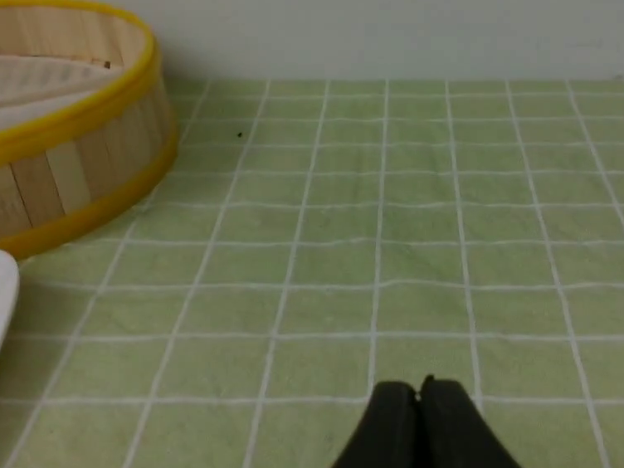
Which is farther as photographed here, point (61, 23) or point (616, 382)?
point (61, 23)

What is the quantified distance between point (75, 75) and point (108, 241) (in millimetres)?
185

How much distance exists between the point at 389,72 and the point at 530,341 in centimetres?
32.0

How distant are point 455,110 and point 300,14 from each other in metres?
0.143

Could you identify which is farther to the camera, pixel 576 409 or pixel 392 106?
pixel 392 106

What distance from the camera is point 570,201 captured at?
0.447m

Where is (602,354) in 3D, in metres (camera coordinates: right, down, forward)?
(0.134, 0.056, 0.337)

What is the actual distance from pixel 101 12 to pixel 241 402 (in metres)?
0.360

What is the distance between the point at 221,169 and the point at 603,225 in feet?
0.806

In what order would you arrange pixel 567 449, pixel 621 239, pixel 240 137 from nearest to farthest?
pixel 567 449 < pixel 621 239 < pixel 240 137

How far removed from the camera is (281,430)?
0.318 m

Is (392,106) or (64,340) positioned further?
(392,106)

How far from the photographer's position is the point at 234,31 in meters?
0.606

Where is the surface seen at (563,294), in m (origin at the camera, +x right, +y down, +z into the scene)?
(0.129, 0.031, 0.375)

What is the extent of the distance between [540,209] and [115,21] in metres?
0.336

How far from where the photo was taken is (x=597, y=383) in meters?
0.323

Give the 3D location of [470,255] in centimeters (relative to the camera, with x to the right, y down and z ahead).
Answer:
(8.7, 1.2, 40.8)

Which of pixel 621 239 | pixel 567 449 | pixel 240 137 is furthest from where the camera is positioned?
pixel 240 137

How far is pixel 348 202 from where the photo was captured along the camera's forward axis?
0.462 m

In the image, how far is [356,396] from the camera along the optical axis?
12.99 inches

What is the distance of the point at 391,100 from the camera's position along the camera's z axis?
579 mm

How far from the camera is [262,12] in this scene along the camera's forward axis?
0.594 metres

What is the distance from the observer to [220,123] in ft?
1.849
